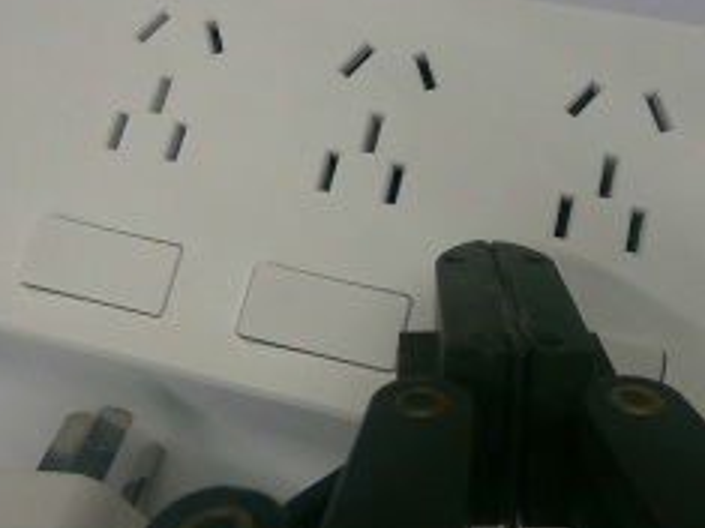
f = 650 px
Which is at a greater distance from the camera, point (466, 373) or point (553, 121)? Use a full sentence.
Between point (553, 121) and point (466, 373), the one that lies farther from the camera is point (553, 121).

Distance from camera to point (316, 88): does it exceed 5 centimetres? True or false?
True.

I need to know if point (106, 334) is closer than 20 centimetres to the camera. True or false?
True.

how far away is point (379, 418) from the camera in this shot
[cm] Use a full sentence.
The camera sees point (379, 418) at a depth of 7.0 centimetres.

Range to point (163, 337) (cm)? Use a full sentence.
Point (163, 337) sits 12.3 centimetres from the camera.

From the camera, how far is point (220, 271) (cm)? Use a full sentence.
The camera sees point (220, 271) at a depth of 12.4 centimetres.

